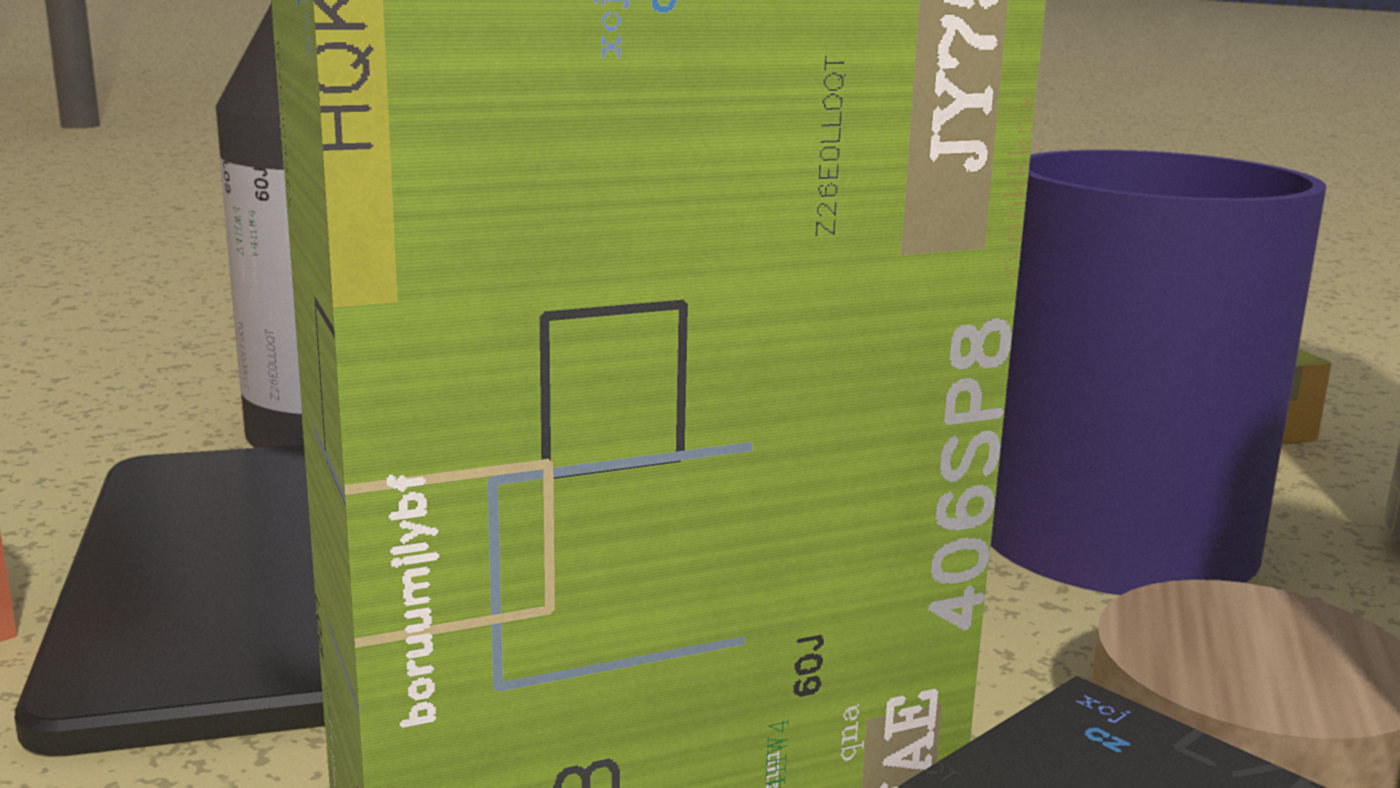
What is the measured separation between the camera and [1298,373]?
1.424 feet

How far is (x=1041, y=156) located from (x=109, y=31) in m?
1.827

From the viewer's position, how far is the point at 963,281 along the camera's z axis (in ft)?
0.611

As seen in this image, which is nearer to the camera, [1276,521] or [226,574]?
[226,574]

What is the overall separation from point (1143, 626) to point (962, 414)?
107 millimetres

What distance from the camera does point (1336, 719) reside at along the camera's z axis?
24.4cm

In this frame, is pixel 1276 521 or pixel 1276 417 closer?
pixel 1276 417

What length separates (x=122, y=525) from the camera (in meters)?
0.343

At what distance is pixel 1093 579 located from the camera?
33.9 centimetres

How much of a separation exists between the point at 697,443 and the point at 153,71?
140.5 cm

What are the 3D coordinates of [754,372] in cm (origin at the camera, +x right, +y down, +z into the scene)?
(0.7, -0.3, 17.8)

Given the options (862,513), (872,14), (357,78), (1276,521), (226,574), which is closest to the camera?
(357,78)

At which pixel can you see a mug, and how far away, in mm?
(1151, 365), 319 mm

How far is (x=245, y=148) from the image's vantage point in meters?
0.383

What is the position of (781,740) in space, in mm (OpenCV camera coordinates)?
(12, 50, 199)

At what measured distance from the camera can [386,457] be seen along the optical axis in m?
0.161

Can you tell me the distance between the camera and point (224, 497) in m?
0.361

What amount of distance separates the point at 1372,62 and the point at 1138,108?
808mm
